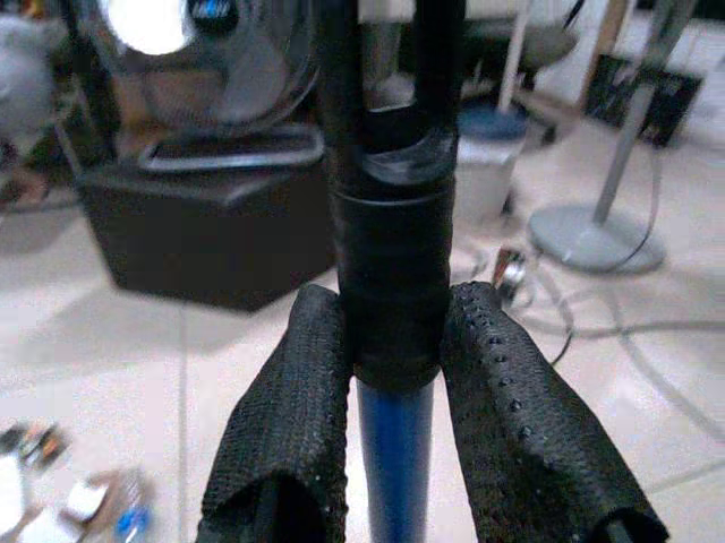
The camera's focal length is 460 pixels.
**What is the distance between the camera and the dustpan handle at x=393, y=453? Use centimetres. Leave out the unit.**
11.5

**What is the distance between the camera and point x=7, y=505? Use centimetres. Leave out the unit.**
68.0

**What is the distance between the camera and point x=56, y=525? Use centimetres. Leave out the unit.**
65.8

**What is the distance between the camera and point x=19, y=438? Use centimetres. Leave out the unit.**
76.9

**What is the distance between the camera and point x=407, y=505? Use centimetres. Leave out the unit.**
12.8

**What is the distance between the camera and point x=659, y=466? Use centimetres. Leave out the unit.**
78.2

